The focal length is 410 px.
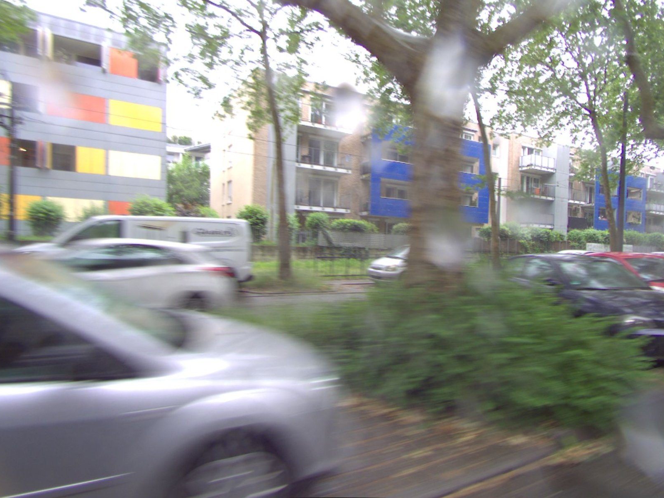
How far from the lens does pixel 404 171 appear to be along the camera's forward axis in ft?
105

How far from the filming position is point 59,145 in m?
22.3

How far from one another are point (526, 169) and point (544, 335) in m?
41.9

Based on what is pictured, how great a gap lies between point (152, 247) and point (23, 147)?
1756 cm

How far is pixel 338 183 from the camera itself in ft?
102

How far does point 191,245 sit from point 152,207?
13.3 metres

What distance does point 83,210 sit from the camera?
22927 mm

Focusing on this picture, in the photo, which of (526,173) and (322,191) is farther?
(526,173)

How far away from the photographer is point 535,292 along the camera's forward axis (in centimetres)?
462

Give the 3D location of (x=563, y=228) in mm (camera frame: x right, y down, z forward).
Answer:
(24495, -2033, 42772)

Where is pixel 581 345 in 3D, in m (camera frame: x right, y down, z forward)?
(2.33, 0.86, 3.77)

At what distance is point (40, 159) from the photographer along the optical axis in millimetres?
21965

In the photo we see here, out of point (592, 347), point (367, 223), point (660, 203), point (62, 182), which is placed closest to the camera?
point (592, 347)

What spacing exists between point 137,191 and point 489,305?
79.0ft

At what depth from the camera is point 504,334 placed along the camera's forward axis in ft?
13.7

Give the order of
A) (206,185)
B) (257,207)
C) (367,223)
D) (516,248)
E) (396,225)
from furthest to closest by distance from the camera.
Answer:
(206,185) > (516,248) > (367,223) > (396,225) > (257,207)

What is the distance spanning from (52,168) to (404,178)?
918 inches

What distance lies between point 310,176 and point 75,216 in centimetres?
1478

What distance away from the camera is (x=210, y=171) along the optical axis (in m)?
38.3

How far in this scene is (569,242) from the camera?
3754 centimetres

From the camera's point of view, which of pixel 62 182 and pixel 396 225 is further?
pixel 396 225

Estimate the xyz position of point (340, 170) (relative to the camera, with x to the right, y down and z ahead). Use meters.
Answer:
(0.67, -5.74, 31.09)

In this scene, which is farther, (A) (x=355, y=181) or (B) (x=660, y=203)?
(B) (x=660, y=203)
